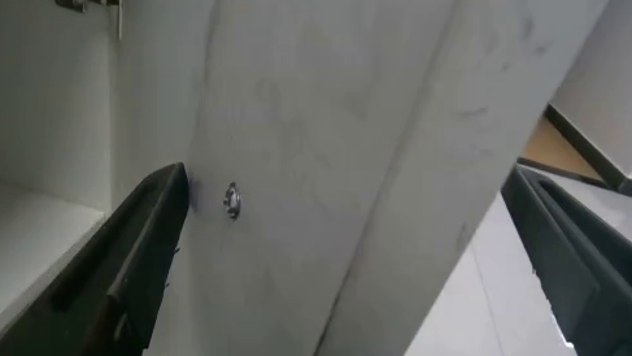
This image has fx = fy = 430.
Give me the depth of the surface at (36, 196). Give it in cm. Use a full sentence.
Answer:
The camera is separated from the surface at (36, 196) by 47.1 centimetres.
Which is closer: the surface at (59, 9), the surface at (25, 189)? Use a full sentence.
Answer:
Looking at the surface at (59, 9) and the surface at (25, 189), the camera sits closer to the surface at (59, 9).
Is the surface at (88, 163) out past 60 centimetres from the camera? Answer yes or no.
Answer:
No.
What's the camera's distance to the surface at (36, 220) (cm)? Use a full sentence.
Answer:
Measured from the camera, the surface at (36, 220) is 44.6 centimetres away.
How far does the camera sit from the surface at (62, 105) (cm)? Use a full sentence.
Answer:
The z-distance from the camera to the surface at (62, 105) is 42.1 centimetres.
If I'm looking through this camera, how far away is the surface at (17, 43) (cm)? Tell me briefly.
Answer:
The surface at (17, 43) sits 39.2 centimetres from the camera.
